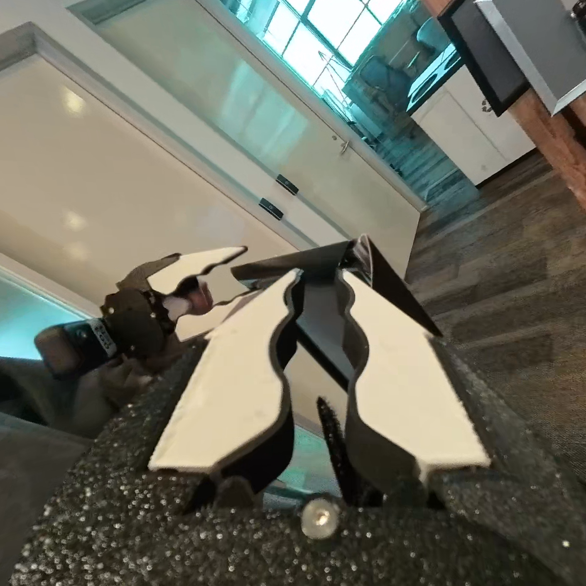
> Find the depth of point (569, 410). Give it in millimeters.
About 1055 mm.
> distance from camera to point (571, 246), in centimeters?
It's 142.2 cm away.
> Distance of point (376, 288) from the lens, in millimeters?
About 157 mm from the camera.
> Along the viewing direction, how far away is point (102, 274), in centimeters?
151.0 cm.
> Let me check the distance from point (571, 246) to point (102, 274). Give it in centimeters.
Somewhere around 208.2 cm.
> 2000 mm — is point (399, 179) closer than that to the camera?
No.
